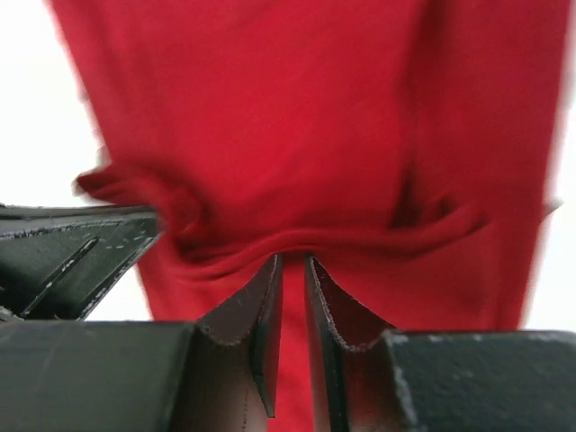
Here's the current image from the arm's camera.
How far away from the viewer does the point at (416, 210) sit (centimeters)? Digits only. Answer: 14.6
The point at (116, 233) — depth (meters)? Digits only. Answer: 0.189
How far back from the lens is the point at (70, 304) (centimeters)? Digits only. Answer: 18.5
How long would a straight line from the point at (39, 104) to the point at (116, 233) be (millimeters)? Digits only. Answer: 181
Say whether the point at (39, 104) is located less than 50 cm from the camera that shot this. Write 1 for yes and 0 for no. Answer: 1
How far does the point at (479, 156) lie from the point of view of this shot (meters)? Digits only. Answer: 0.127
